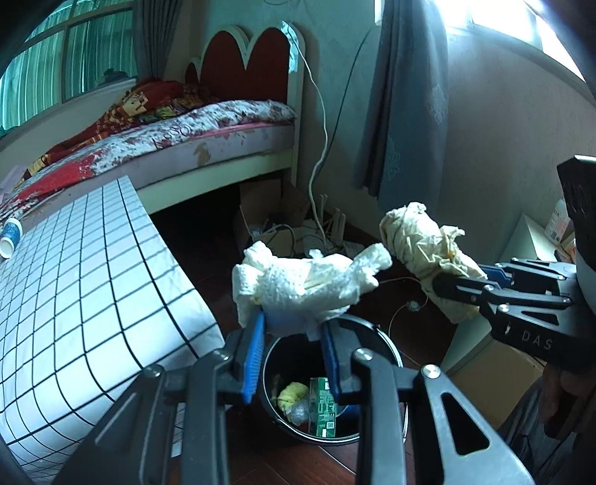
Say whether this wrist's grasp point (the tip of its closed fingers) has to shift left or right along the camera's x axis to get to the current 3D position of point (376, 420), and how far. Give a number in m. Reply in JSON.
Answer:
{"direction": "right", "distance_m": 0.022}

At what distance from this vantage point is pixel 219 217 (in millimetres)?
1081

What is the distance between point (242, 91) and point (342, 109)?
0.613m

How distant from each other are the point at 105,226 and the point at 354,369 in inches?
14.86

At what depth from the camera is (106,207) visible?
1.040 ft

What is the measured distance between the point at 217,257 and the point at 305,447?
2.379 ft

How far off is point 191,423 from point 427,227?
0.177 metres

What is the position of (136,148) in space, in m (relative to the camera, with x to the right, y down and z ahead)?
(-0.444, -0.303, 0.491)

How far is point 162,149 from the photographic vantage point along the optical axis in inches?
21.55

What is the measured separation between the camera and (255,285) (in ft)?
0.371

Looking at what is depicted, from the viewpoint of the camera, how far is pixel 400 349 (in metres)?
0.586

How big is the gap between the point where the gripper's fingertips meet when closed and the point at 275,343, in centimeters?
25.5

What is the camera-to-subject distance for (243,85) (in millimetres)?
950

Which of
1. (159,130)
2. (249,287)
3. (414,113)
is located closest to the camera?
(249,287)

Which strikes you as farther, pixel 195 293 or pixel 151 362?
pixel 195 293

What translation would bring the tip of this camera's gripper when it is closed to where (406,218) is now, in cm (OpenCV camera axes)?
(8.8, -6.2, 2.5)

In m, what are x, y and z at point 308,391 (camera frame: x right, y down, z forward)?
(0.040, 0.308, 0.446)

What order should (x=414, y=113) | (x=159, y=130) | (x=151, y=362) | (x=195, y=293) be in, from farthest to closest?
(x=159, y=130)
(x=414, y=113)
(x=195, y=293)
(x=151, y=362)

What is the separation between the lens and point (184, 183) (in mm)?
668

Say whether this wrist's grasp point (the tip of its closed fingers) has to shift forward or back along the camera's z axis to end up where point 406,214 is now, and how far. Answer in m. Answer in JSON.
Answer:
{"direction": "forward", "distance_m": 0.027}

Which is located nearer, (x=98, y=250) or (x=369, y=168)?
(x=98, y=250)

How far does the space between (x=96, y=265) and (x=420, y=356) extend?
779mm

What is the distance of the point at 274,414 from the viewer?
0.852 feet

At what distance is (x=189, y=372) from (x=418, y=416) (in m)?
0.078

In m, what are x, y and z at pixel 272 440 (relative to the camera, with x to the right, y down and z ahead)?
(-0.042, 0.426, 0.393)

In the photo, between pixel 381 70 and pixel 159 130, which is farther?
pixel 159 130

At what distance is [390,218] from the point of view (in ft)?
0.540
